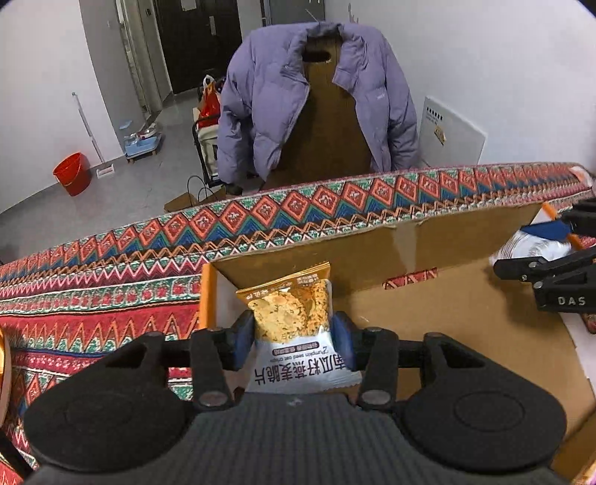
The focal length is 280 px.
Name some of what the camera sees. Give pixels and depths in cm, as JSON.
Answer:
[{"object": "open brown cardboard box", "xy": [466, 317], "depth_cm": 20.4}, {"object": "gold-and-silver crisp packet", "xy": [294, 328], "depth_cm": 14.2}, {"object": "purple padded jacket", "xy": [282, 99], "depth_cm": 75.8}, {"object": "red zigzag-patterned cloth", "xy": [93, 299], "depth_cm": 24.3}]

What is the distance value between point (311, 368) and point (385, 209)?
227 mm

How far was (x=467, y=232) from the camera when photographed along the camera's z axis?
215mm

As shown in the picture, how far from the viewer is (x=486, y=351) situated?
18.0cm

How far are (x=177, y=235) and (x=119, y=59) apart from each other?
2830mm

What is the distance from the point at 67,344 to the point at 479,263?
43.6cm

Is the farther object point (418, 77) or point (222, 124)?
point (418, 77)

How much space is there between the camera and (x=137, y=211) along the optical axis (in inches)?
63.64

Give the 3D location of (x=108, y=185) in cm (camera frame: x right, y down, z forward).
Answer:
(-154.3, -51.6, 188.3)

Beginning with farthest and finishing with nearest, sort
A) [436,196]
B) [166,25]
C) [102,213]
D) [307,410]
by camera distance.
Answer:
[166,25], [102,213], [436,196], [307,410]

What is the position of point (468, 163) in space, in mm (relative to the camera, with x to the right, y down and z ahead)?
(689, -340, 917)

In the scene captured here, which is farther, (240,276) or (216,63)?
(216,63)

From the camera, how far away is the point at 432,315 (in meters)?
0.21

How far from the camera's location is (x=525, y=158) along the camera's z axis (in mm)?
634

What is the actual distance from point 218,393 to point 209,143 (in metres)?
1.22

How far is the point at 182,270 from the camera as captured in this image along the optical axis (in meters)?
0.26

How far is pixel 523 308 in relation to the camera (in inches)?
7.79

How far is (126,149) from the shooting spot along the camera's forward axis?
200.7cm
